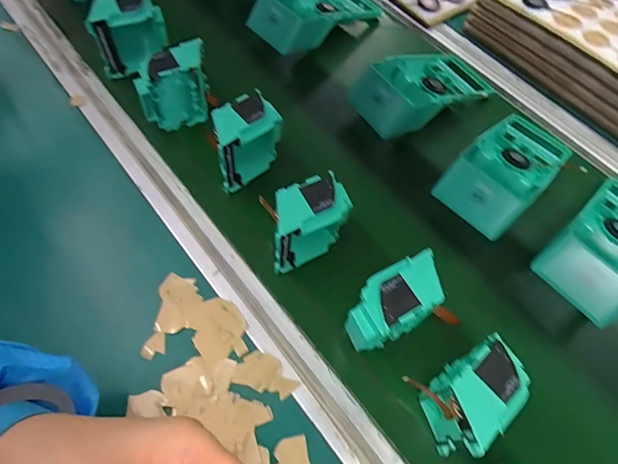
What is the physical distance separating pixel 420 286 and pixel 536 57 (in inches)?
15.98

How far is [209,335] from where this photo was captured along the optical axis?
34.2 centimetres

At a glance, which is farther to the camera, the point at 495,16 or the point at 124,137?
the point at 495,16

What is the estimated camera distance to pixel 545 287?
39.3 cm

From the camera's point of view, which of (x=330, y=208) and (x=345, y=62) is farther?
(x=345, y=62)

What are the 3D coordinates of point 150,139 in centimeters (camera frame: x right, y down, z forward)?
(-17.4, -10.2, 44.7)

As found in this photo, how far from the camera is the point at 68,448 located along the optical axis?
0.587 feet

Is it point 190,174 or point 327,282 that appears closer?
point 327,282

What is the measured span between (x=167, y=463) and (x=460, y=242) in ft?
1.13

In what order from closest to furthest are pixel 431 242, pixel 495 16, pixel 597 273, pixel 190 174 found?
1. pixel 597 273
2. pixel 431 242
3. pixel 190 174
4. pixel 495 16

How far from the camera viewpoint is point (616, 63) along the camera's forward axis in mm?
462

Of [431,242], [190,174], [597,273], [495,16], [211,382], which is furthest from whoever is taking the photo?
[495,16]

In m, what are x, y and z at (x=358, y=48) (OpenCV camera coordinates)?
(0.070, -0.260, 0.574)

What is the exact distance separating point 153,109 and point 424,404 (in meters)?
0.38

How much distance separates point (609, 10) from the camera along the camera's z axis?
0.52 m

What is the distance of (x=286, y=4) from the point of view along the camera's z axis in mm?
540

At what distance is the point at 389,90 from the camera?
1.504 ft

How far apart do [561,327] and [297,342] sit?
25.5 cm

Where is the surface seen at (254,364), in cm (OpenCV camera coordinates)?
(-4.4, 10.9, 33.3)

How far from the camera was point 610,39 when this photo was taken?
48.3 cm

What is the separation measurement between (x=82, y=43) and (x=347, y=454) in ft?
1.79

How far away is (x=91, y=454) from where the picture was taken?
17.8 centimetres

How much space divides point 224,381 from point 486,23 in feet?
1.84
